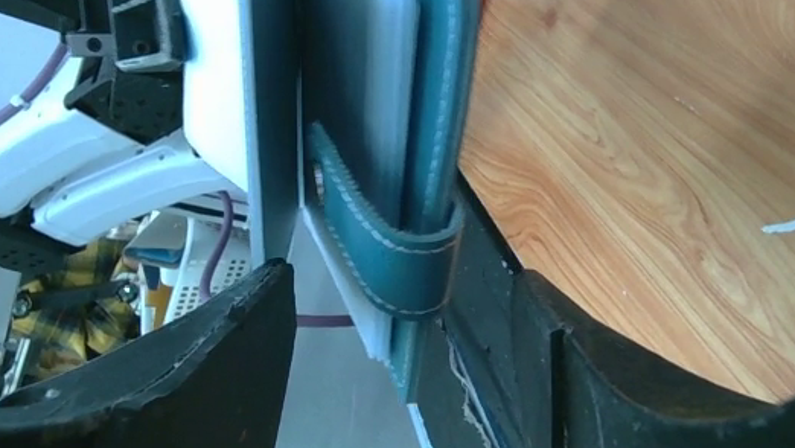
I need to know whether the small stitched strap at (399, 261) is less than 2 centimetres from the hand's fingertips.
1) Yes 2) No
2)
